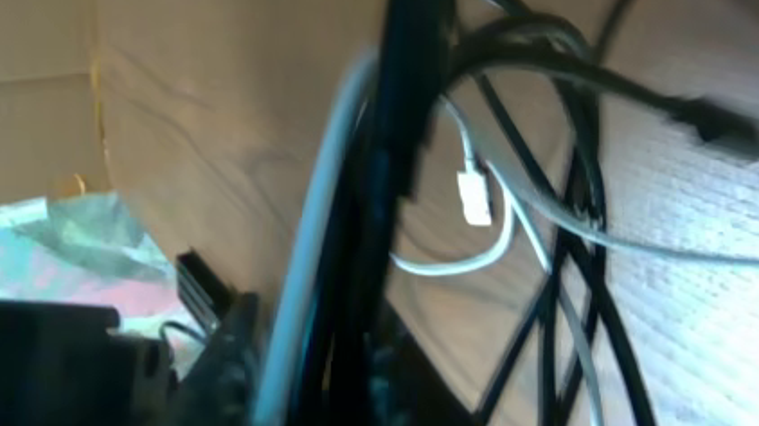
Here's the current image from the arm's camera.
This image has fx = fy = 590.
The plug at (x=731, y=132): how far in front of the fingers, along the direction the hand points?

11.5 cm

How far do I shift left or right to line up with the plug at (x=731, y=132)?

right by 15.2 cm

